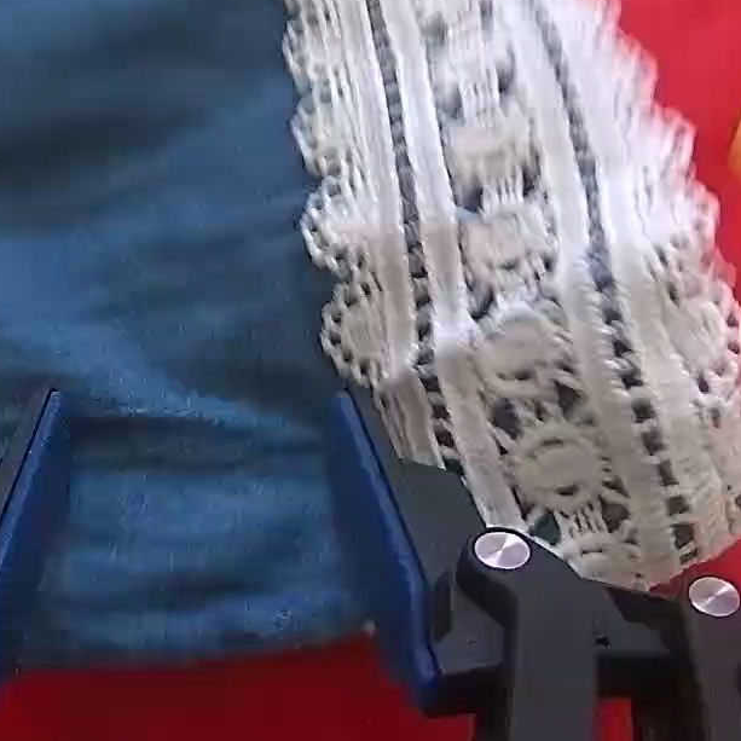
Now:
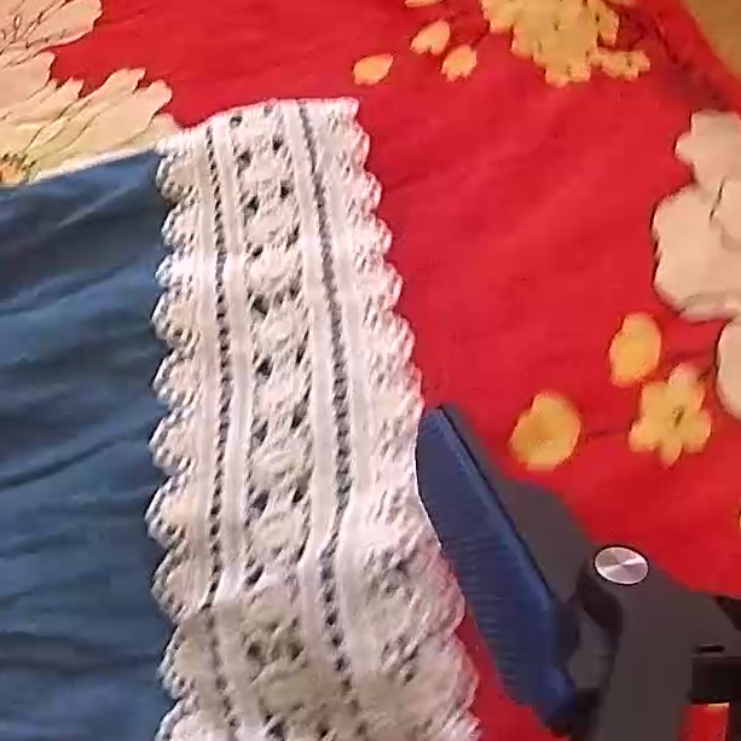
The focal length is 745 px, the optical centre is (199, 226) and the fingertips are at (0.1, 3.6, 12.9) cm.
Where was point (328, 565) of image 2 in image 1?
[601, 271]
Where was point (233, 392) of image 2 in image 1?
[397, 58]
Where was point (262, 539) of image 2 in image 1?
[487, 252]
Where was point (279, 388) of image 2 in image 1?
[466, 47]
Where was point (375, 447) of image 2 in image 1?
[614, 116]
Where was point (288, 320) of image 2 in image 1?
out of view
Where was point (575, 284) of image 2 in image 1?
out of view
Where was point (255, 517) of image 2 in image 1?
[471, 222]
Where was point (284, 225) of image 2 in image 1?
out of view
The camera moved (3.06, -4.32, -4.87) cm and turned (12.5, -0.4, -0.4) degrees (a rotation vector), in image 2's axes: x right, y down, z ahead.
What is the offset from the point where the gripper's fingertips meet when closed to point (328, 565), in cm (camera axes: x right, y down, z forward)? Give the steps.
Match in image 1: (601, 271)
Lens distortion: large, but it has little effect on this depth
With the camera's turn undone = (601, 271) rotated by (-12.5, 0.4, 0.4) degrees = (623, 443)
Shift in x = 623 - 328 = 295 px
Pixels from centre = 623 - 199 = 424 px
Depth = (focal length × move right - pixels from centre × move ahead) / shift = (745 × 3.06 - 424 × (-4.87)) / 295 = (2279.7 - (-2064.88)) / 295 = 4344.58 / 295 = 14.7 cm
Right of the camera ≈ 2.8 cm
Down from the camera ≈ 7.3 cm
Offset = (right, down, depth) - fingertips = (2.8, 7.3, 14.7) - (0.1, 3.6, 12.9) = (2.7, 3.7, 1.8) cm
If I closed now, would that point be between the fingertips? no
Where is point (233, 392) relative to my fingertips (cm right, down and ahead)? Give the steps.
Match in image 1: (397, 58)
Lens distortion: small
With the camera's turn undone = (397, 58) rotated by (-12.5, 0.4, 0.4) degrees = (398, 225)
Shift in y = 225 - 392 = -167 px
Pixels from centre = 225 - 226 = -1 px
Depth = (focal length × move down - pixels from centre × move ahead) / shift = (745 × (-4.32) - (-1) × (-4.87)) / (-167) = (-3218.4 - 4.87) / (-167) = -3223.27 / (-167) = 19.3 cm
Right of the camera = (x - centre x) × depth / focal length = (233 - 199) × 19.3 / 745 = 0.9 cm
Down from the camera = (y - centre y) × depth / focal length = (392 - 226) × 19.3 / 745 = 4.3 cm
Offset = (right, down, depth) - fingertips = (0.9, 4.3, 19.3) - (0.1, 3.6, 12.9) = (0.8, 0.7, 6.4) cm
If I closed now, would that point be between the fingertips? no
